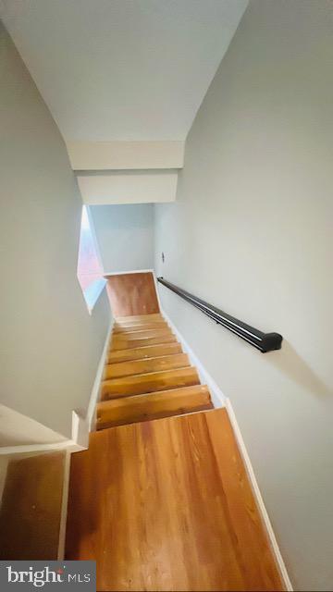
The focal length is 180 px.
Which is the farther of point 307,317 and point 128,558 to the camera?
point 128,558

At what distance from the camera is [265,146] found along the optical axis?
0.65m

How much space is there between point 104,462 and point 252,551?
785 mm

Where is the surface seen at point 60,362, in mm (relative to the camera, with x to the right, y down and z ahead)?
(-538, 336, 934)

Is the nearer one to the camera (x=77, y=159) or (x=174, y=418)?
(x=174, y=418)

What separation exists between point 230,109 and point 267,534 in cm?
196

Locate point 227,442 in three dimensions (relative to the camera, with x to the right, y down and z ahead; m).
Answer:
(0.36, 0.87, 1.09)

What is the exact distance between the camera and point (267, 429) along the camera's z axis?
824 millimetres

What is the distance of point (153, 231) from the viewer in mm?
3770

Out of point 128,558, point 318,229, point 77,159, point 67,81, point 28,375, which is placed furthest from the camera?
point 77,159

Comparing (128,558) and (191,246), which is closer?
(128,558)

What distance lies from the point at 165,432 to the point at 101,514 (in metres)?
0.45

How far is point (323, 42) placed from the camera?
0.44 m

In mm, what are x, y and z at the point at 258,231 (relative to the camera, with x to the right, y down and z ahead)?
(373, -260, 745)

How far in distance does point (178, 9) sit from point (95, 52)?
41cm

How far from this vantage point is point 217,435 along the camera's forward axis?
1.11 metres

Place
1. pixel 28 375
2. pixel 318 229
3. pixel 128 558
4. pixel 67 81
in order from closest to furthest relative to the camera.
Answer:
pixel 318 229
pixel 28 375
pixel 128 558
pixel 67 81

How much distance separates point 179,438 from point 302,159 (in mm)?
1408

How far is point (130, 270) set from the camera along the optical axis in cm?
427

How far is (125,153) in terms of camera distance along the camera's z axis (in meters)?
1.60

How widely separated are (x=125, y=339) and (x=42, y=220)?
1.96 m

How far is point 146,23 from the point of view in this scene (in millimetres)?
788

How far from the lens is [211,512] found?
0.89 m
